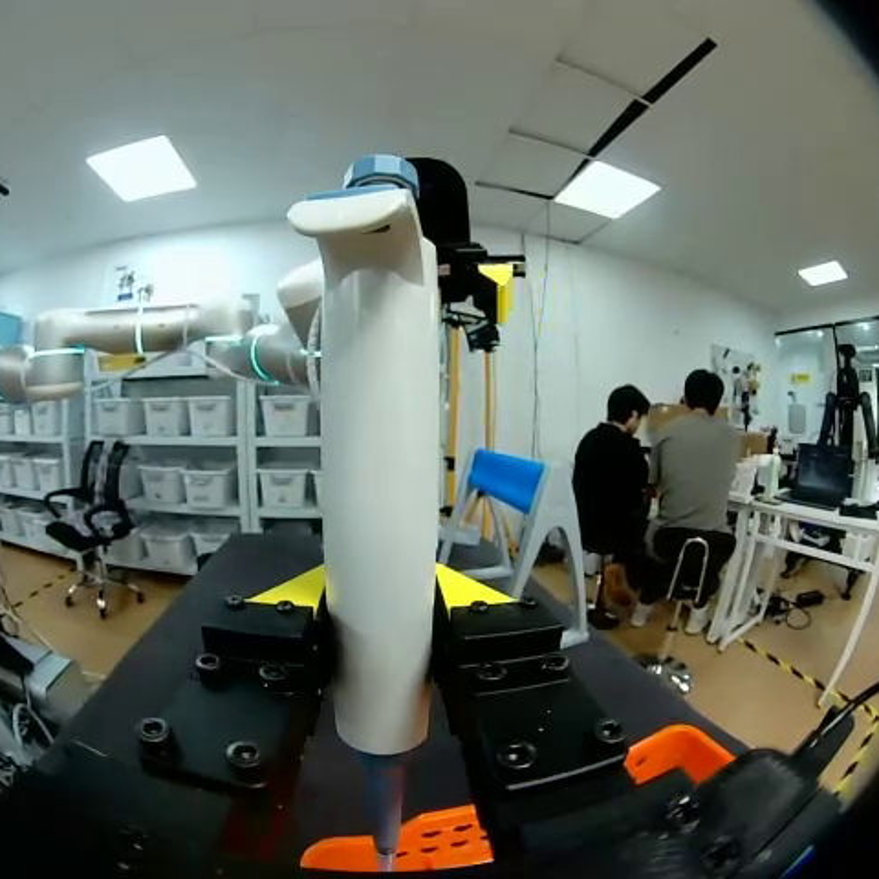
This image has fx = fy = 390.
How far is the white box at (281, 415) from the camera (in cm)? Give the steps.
True span ≈ 26.6 cm
Edge pixels: (262, 415), (308, 415)
Apparent span = 308 − 262 = 46 px
Depth = focal length × true span ÷ apparent span = 390 × 26.6 ÷ 46 = 225.5 cm
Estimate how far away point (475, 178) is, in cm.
208.3
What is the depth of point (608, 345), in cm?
292.2
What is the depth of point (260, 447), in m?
2.371
